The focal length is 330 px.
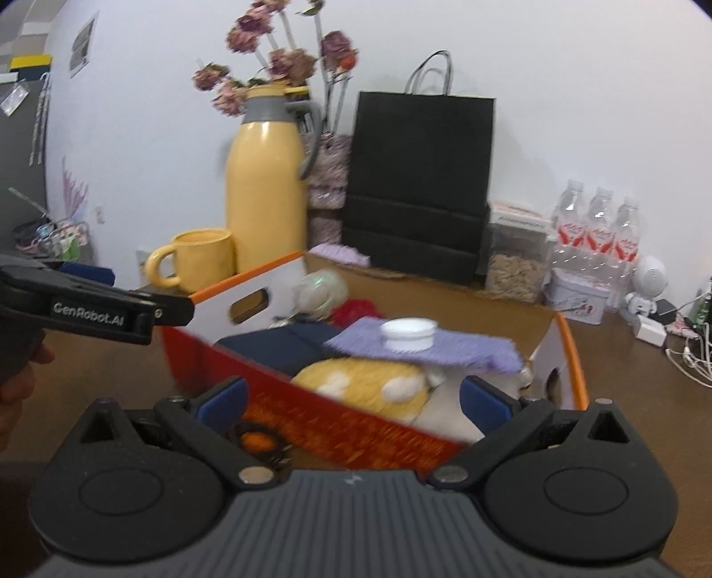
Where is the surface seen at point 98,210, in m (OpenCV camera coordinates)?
(-1.242, -0.419, 1.213)

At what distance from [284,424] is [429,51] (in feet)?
2.245

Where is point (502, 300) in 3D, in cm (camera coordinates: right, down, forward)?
(15.9, 0.3, 33.6)

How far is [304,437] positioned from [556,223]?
54.4 centimetres

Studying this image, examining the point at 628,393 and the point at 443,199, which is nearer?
the point at 628,393

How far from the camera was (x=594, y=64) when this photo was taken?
38.6 cm

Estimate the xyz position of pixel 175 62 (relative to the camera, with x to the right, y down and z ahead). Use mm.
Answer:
(-587, -767, 763)

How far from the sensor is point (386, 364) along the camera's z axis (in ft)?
0.756

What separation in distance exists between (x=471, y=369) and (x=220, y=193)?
846mm

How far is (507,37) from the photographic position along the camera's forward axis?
0.442 meters

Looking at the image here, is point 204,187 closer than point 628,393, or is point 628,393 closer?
point 628,393

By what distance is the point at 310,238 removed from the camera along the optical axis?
64.1 centimetres

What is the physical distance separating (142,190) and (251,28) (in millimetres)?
857

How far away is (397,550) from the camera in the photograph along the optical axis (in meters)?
0.037

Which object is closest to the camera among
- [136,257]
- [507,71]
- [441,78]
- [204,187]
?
[507,71]

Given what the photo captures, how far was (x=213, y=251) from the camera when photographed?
44.2 centimetres

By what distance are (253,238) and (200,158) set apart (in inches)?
22.03

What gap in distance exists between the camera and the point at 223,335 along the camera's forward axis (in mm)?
309

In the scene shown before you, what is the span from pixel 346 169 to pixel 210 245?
0.291m

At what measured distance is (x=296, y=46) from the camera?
0.613 metres

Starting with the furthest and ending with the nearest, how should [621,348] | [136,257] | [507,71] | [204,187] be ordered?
[136,257]
[204,187]
[507,71]
[621,348]

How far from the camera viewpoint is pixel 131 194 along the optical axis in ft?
3.451

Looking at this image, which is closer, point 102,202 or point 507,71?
point 507,71
